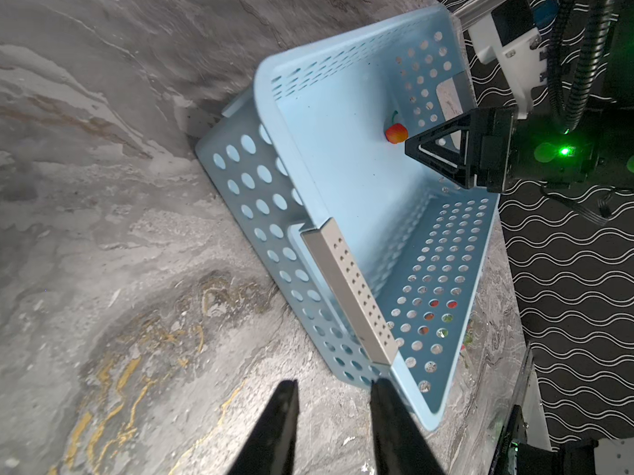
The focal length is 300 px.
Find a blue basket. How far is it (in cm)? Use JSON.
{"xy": [298, 157], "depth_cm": 12.5}
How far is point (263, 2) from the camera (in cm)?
23.0
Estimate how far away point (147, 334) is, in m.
0.147
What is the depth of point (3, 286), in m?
0.115
